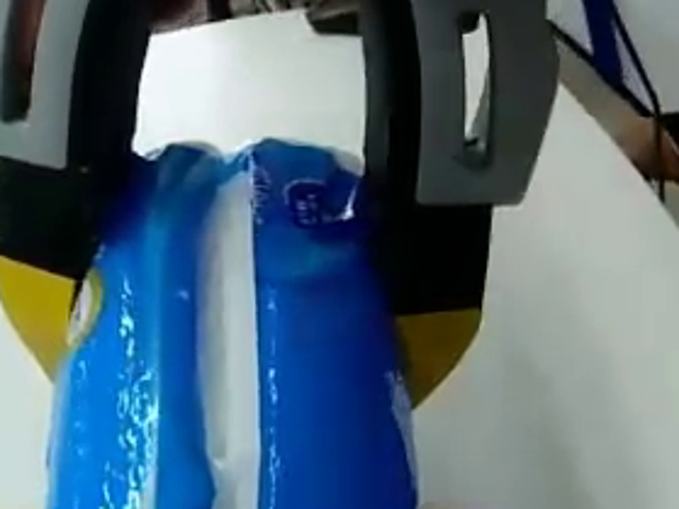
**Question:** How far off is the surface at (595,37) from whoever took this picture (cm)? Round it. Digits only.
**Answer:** 179

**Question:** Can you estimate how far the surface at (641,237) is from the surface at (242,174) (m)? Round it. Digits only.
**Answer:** 0.27

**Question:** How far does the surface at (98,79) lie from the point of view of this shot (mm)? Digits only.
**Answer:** 81

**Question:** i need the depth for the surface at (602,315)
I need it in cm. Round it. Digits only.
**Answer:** 24

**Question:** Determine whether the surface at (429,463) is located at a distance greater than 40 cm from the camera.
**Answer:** no

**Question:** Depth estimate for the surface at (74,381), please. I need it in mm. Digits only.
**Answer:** 82

